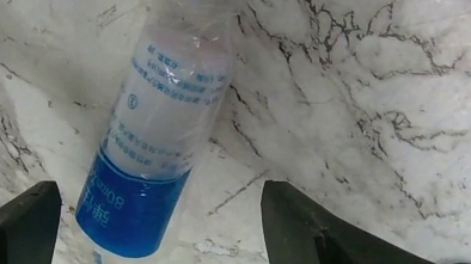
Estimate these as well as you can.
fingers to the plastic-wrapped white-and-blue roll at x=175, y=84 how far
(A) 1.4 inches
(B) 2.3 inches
(A)
